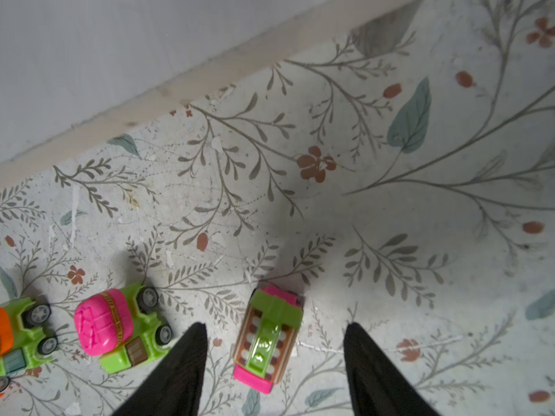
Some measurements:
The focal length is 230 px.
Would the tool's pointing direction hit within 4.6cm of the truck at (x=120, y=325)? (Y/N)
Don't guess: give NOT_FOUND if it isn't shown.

N

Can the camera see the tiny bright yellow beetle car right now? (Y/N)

N

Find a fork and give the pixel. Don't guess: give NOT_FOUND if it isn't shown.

NOT_FOUND

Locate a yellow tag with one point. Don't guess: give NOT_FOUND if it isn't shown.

NOT_FOUND

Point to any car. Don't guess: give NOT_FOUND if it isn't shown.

(x=267, y=338)

